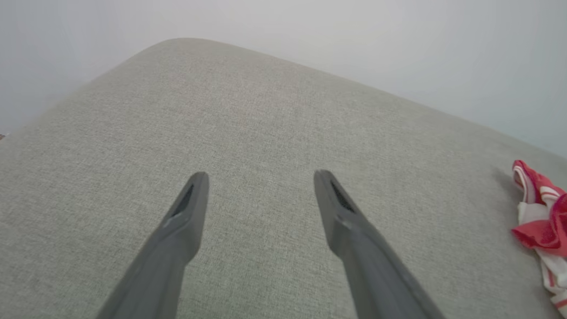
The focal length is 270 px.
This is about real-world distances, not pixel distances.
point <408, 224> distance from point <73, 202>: 27.1 cm.
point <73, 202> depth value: 18.7 cm.
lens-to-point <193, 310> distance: 16.8 cm.
